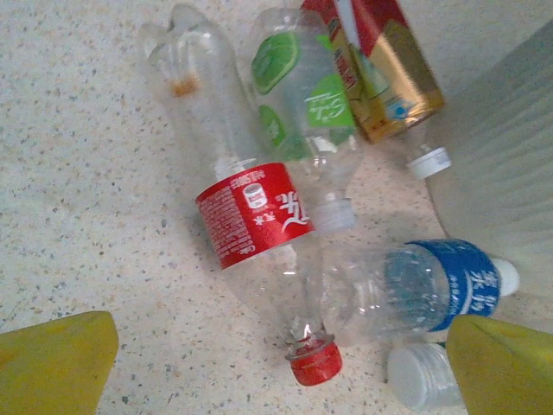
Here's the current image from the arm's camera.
Prompt: Determine where the bottle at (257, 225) lies with respect to the gripper's fingertips, reporting x, y, z in cm with camera axes x right, y down, z forward.
Response: -1.1, -2.4, 8.9

Prompt: How far is the blue label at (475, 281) from the closed-fingertip point along each camera axis (x right, y down, z forward)? Report x, y, z in cm, measured from the fingertips.
Response: 12.8, 1.4, 12.3

